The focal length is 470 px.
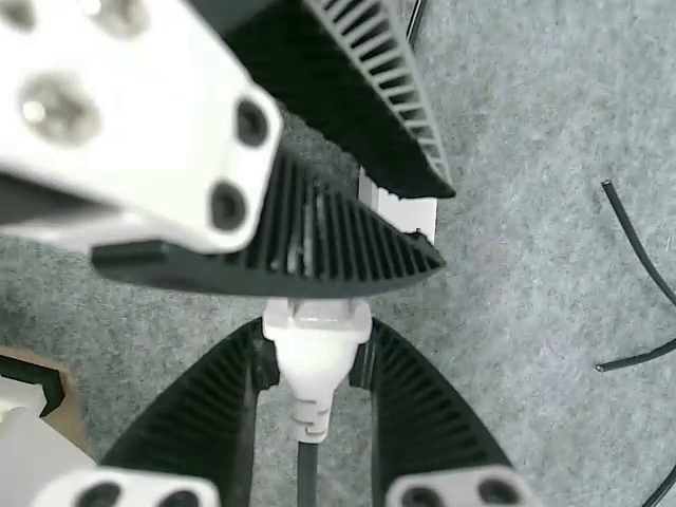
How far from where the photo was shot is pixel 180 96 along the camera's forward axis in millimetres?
54

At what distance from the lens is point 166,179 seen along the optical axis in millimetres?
54

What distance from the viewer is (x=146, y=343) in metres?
0.20

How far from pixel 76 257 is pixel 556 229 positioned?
0.22 m

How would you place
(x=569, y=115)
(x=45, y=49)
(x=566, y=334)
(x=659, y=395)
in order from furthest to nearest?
(x=659, y=395)
(x=566, y=334)
(x=569, y=115)
(x=45, y=49)

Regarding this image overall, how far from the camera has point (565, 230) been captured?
240 millimetres

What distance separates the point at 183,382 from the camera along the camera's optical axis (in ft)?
0.32

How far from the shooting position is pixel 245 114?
0.06 meters

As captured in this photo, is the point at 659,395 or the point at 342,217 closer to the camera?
the point at 342,217

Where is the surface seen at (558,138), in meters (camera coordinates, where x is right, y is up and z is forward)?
(0.099, 0.054, 0.226)

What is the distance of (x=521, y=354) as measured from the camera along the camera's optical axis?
25.4 centimetres

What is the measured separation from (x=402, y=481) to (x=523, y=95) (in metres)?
0.19

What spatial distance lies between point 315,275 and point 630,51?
21.8cm

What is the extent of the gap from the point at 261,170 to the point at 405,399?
0.06 metres

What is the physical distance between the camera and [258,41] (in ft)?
0.29

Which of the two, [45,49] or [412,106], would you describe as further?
[412,106]

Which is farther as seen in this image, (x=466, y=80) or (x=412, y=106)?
(x=466, y=80)

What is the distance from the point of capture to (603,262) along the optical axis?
0.826 feet

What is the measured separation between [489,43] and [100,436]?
0.24 meters

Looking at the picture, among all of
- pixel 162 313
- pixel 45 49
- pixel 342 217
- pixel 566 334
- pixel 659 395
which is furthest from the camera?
pixel 659 395

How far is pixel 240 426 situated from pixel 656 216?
25.0 centimetres

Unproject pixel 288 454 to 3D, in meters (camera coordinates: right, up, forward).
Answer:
(-0.029, -0.097, 0.231)

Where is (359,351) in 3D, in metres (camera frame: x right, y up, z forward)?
(0.003, -0.025, 0.120)
